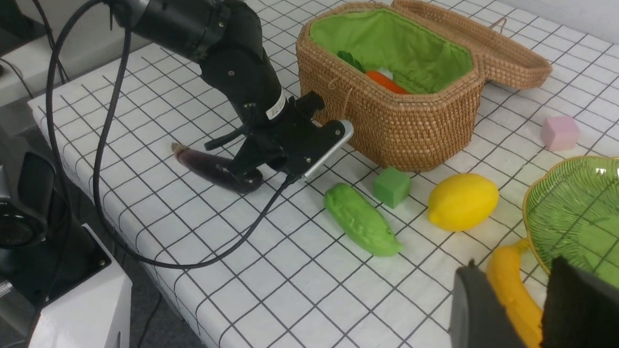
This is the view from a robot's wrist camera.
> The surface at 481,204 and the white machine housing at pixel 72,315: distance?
~0.502 metres
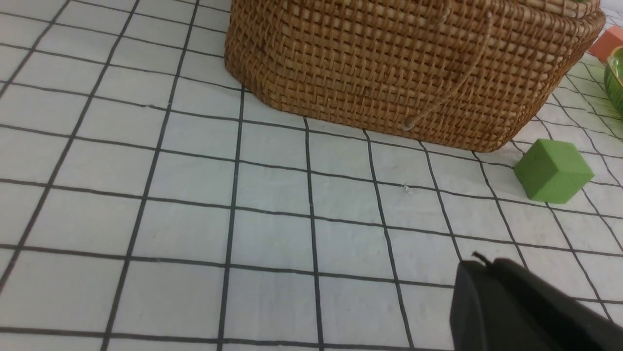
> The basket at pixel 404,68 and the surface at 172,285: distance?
~0.200 metres
